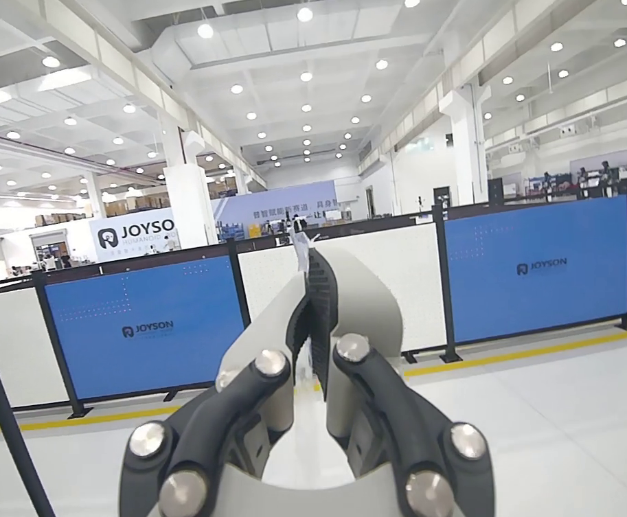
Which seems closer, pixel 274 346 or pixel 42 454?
pixel 274 346

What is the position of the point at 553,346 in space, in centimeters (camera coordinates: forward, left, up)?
(238.3, -176.7, -66.5)

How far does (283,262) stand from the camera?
2275 millimetres

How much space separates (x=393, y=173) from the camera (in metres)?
6.907

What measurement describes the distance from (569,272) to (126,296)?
125.76 inches

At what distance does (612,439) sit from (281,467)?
1.638 m

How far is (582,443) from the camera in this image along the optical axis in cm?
150.7

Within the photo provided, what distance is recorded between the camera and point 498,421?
1.763 meters

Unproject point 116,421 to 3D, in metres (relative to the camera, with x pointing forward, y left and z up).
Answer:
(2.484, 1.461, -1.210)

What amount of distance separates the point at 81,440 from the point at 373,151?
6.452 meters

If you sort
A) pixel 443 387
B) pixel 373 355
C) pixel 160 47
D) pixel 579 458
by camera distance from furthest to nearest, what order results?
pixel 160 47, pixel 443 387, pixel 579 458, pixel 373 355

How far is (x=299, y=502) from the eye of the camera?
5.9cm

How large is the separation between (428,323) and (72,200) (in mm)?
7255

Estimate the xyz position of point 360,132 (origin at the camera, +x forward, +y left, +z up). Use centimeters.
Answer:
(701.7, -97.0, 263.0)

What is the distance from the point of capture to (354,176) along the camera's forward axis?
22.262 feet

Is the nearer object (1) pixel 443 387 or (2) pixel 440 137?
(1) pixel 443 387

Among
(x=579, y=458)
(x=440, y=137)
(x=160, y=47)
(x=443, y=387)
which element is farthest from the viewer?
(x=440, y=137)

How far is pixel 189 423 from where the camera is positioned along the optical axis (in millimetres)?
72

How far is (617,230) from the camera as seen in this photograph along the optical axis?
2319 millimetres

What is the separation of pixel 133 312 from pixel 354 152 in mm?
5562

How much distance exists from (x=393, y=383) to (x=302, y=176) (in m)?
6.847

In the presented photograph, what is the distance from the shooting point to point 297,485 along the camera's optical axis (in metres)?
1.632
